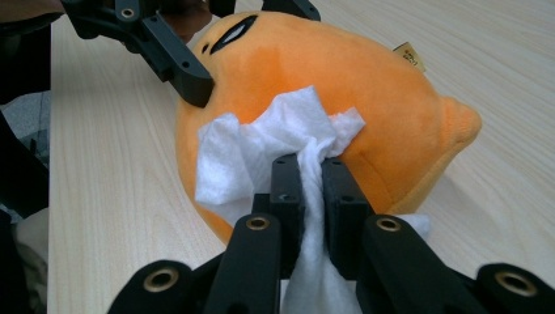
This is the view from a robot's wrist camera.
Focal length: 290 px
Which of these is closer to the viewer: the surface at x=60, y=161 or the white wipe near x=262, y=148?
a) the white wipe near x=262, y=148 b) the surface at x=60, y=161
a)
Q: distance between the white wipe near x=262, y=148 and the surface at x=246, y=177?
11 mm
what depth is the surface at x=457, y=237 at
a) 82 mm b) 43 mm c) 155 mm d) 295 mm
c)
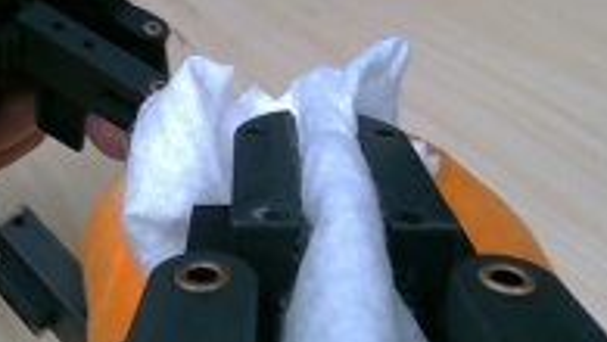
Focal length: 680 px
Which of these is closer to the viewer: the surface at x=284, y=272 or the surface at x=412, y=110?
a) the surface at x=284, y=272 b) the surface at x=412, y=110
a)
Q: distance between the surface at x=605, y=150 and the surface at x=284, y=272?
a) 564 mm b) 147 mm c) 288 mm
c)
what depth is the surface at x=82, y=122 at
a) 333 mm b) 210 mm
b)
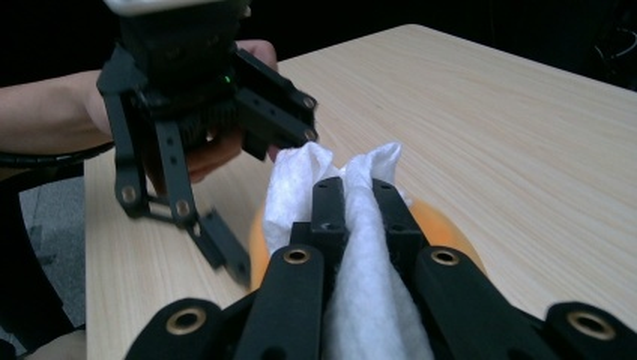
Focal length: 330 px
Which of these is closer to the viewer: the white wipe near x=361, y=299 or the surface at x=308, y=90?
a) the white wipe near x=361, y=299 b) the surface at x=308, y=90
a)
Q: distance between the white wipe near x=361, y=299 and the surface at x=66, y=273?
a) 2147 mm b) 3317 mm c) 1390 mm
c)
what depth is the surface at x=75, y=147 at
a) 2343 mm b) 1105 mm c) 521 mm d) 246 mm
d)
